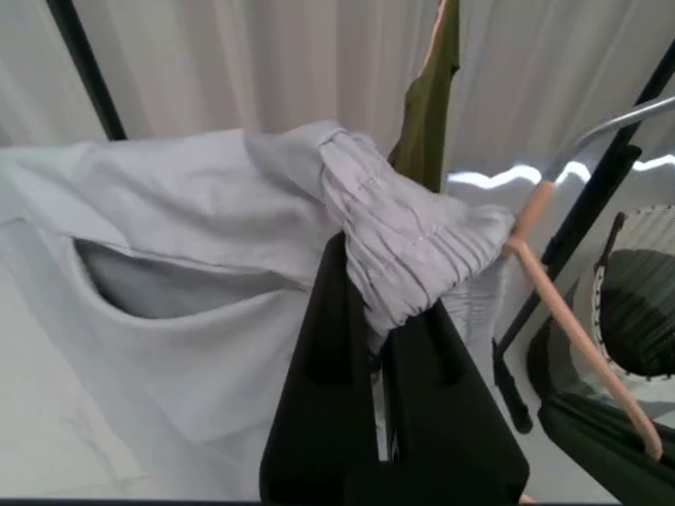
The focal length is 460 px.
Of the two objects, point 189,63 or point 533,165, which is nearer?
point 189,63

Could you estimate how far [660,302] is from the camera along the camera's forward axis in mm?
1222

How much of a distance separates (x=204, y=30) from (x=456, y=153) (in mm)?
914

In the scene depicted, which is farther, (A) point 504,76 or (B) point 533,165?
(B) point 533,165

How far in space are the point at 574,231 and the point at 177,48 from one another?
1.02m

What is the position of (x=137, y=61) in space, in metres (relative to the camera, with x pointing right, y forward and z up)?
(-0.518, 1.158, 0.496)

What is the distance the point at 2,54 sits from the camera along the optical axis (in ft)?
3.49

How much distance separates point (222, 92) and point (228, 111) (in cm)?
6.6

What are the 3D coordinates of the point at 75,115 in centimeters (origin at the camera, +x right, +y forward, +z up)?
(-72.5, 123.4, 38.0)

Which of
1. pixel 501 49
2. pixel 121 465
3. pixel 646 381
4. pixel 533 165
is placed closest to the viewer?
pixel 646 381

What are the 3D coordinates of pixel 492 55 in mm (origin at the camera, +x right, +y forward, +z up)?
(455, 1348, 580)

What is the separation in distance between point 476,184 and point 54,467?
1.58 meters

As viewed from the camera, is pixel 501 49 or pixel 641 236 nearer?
pixel 641 236

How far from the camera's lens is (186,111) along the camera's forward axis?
1.30m

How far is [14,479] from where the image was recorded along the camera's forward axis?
3.464ft

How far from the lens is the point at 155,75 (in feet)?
3.93

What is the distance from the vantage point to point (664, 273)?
1.18m

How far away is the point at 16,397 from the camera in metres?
1.18

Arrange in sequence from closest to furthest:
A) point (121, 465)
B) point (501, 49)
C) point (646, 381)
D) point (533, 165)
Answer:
point (646, 381) → point (121, 465) → point (501, 49) → point (533, 165)

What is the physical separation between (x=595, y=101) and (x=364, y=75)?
82.9 cm

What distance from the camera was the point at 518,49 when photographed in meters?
1.35

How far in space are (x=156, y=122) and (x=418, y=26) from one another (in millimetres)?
784

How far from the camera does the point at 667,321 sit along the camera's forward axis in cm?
120.8
